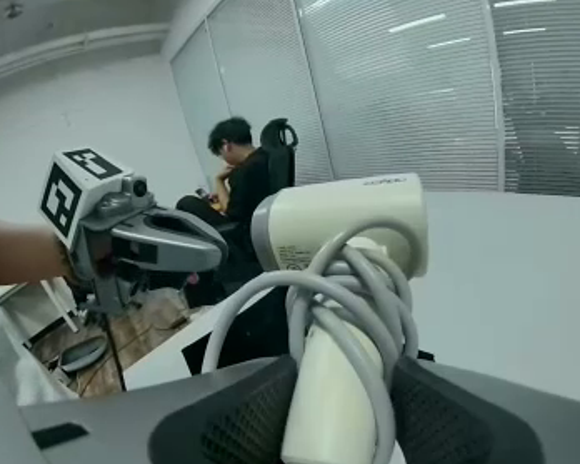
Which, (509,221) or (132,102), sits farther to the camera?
(132,102)

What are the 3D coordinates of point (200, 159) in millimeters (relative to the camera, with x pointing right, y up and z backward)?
(-984, 781, -2753)

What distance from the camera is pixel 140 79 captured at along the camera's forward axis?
7.897ft

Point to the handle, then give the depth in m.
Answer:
[334,394], 0.077 m

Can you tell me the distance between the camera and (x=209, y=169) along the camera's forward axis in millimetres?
2702

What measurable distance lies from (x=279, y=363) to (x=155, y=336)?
203.5 cm

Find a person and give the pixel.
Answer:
[234,154]

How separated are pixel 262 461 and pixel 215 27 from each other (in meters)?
2.46

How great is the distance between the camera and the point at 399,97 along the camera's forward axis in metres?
1.06

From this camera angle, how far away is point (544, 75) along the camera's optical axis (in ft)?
1.84

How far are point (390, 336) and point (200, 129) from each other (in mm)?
2807

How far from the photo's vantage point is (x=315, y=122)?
1492mm

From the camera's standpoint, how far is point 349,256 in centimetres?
9.9

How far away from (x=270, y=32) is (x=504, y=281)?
182.3 centimetres

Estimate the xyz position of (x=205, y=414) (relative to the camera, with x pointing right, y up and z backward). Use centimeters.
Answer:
(-2.3, -4.5, -5.5)

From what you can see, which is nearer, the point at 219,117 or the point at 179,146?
the point at 219,117

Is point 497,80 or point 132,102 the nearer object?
point 497,80

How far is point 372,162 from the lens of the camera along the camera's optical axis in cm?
132.8

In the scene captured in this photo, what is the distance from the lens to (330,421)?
7.1 cm
